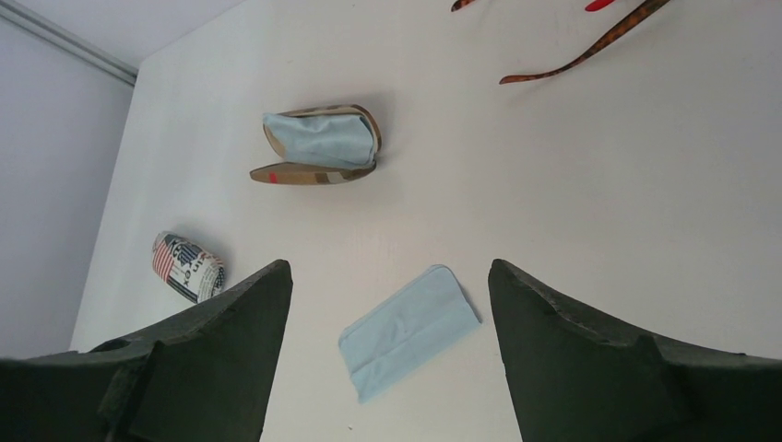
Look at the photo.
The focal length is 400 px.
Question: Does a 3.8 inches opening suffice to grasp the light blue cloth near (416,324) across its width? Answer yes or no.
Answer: yes

